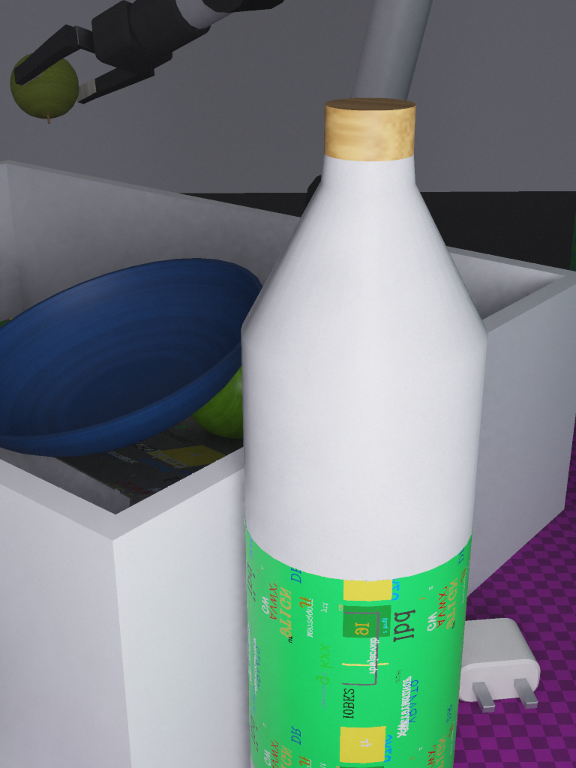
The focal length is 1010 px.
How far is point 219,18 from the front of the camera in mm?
1014

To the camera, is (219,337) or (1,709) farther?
(219,337)

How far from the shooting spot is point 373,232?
326mm

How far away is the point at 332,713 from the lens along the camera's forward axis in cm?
37.8

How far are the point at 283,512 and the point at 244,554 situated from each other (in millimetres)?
69

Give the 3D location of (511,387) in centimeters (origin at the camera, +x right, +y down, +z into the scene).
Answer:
(12.9, 0.2, 58.4)

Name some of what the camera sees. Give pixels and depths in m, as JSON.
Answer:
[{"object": "bottle", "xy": [360, 466], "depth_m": 0.336}, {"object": "plug", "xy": [497, 664], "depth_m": 0.516}]

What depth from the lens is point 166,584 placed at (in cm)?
38.2

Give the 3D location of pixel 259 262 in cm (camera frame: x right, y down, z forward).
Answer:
(-2.3, -9.6, 79.9)

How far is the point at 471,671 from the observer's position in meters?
0.515

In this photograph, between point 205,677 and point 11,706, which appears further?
point 11,706

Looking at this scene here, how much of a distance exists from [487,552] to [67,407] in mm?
268

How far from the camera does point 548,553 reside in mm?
653

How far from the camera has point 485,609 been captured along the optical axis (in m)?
0.598

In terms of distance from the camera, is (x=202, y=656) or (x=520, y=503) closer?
(x=202, y=656)

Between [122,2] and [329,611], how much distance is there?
0.854 meters

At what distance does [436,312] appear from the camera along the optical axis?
331mm

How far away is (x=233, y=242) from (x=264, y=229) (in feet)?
0.120
